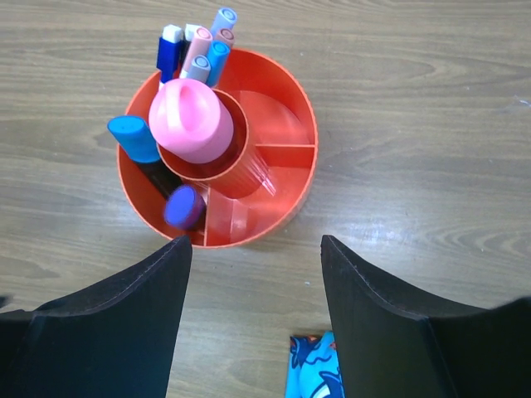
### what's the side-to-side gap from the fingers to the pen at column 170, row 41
Left: 5.9 cm.

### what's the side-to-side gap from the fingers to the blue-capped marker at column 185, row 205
Left: 5.1 cm.

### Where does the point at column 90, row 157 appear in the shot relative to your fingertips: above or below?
Above.

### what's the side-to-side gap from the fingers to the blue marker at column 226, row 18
Left: 1.9 cm.

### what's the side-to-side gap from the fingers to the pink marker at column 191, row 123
Left: 3.4 cm.

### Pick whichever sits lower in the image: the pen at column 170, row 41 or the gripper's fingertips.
The gripper's fingertips.

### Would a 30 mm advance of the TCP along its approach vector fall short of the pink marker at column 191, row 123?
Yes.

